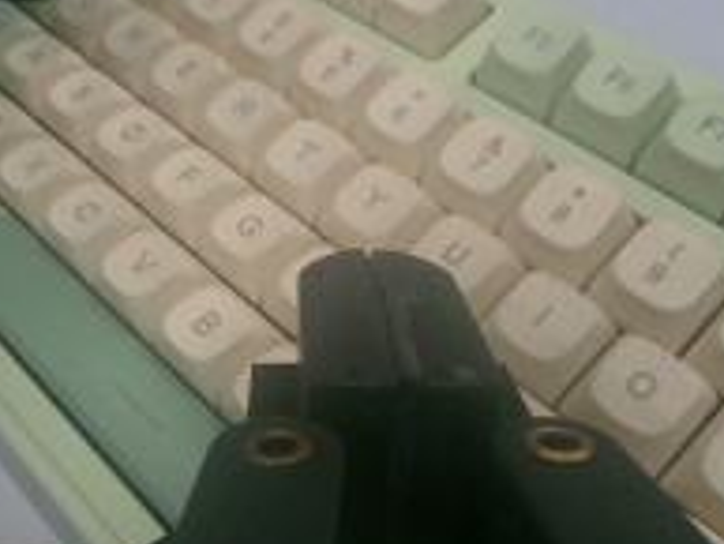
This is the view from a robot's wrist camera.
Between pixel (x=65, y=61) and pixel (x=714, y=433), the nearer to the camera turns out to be pixel (x=714, y=433).
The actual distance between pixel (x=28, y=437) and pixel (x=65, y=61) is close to 9cm.
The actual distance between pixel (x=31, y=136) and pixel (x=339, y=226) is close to 7cm.
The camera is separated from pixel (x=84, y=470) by 13cm.
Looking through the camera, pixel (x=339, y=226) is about 15cm away.
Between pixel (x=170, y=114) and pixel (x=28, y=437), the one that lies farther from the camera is pixel (x=170, y=114).
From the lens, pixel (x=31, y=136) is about 17cm away.
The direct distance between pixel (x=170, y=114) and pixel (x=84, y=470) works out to 8cm.
